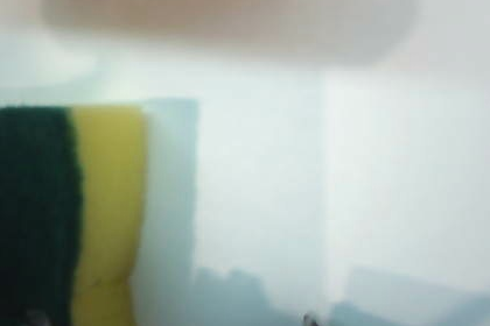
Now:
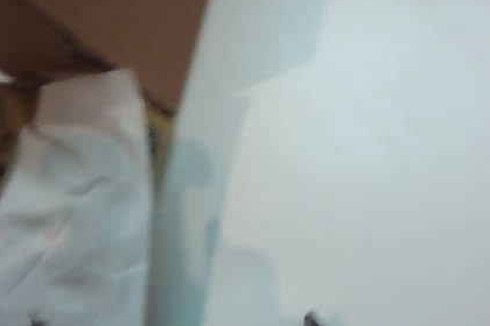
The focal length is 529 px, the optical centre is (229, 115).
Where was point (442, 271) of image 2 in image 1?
out of view
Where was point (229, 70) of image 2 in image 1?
out of view
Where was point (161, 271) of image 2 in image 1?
out of view
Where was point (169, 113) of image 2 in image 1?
out of view
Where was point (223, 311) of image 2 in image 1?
out of view
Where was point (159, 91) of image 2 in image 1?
out of view
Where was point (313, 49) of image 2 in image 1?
out of view
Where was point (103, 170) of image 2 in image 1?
out of view
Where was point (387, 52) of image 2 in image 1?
out of view
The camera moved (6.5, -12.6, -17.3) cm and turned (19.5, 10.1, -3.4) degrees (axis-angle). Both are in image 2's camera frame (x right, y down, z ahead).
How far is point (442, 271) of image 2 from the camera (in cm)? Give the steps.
Match in image 1: out of view, so can't triangulate
Estimated depth ~ 25.2 cm
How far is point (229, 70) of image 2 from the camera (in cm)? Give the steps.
Match in image 1: out of view, so can't triangulate
Estimated depth ~ 32.6 cm
